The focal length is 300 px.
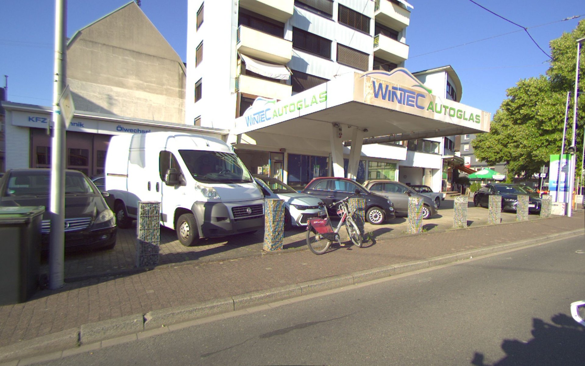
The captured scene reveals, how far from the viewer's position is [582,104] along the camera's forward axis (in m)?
22.1

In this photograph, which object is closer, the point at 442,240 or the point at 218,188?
the point at 218,188

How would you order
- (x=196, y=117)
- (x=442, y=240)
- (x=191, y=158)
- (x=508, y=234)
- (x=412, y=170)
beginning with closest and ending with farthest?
(x=442, y=240) < (x=191, y=158) < (x=508, y=234) < (x=196, y=117) < (x=412, y=170)

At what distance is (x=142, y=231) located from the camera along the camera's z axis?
4.76 m

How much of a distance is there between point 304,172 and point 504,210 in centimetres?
1140

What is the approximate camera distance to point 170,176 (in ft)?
20.5

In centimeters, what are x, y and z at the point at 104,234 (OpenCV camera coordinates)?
(-358, 89, 563)

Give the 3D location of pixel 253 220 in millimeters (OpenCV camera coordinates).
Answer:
(-904, 740, 6620)

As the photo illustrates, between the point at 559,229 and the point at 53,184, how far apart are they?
522 inches

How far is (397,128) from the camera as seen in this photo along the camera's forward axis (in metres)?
15.5

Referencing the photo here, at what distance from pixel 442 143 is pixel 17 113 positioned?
103ft

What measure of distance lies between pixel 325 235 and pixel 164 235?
12.1 ft

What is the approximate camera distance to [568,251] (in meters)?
6.98

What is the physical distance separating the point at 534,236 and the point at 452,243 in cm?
354

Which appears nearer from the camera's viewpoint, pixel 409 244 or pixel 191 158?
pixel 409 244

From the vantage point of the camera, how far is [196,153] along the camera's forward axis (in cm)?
785

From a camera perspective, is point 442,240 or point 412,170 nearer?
point 442,240

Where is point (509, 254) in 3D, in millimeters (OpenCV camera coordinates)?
(4747, 1468, 6626)

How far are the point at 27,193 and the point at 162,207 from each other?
227 cm

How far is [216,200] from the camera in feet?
20.1

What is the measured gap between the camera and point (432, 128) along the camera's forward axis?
14.3m

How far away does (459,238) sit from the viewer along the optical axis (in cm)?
786

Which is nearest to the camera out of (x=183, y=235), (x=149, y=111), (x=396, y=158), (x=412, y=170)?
(x=183, y=235)
